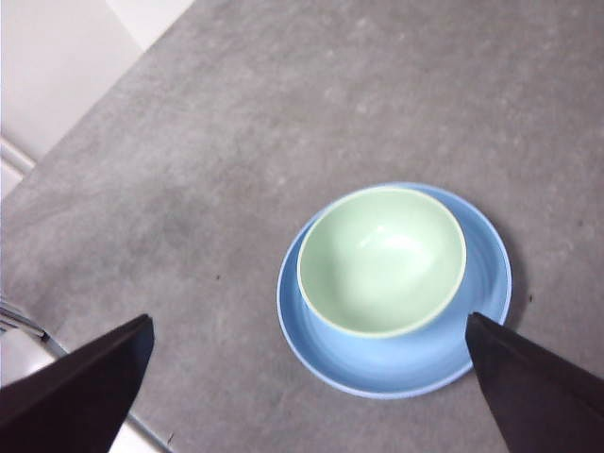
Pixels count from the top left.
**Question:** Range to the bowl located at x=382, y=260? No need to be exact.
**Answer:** The distance from the camera to the bowl located at x=382, y=260 is 40 centimetres.

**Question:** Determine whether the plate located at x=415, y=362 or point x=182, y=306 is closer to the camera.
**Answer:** Depth-wise, of the plate located at x=415, y=362 and point x=182, y=306, the nearer is the plate located at x=415, y=362.

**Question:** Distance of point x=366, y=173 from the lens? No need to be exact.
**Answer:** The estimated depth of point x=366, y=173 from the camera is 47 centimetres.

